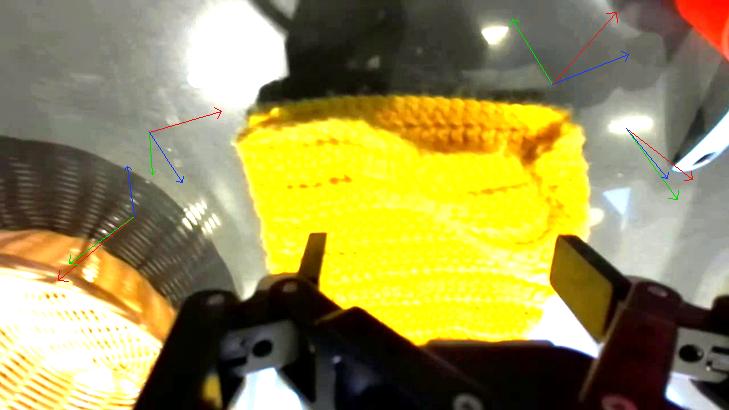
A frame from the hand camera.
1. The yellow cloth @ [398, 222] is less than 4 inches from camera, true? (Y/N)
N
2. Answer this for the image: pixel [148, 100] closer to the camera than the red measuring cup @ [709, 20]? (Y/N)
N
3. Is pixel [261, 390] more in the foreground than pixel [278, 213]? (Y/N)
N
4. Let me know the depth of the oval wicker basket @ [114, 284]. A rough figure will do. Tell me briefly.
Depth: 7 inches.
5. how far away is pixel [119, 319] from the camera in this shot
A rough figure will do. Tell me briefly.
7 inches, roughly.
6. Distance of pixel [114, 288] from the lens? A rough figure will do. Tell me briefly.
The camera is 7 inches from pixel [114, 288].
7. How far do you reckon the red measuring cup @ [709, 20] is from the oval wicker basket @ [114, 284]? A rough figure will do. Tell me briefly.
Estimated: 10 inches.
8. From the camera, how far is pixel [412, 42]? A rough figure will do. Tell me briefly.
It's roughly 7 inches from the lens.
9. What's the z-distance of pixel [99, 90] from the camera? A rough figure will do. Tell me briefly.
That's 7 inches.
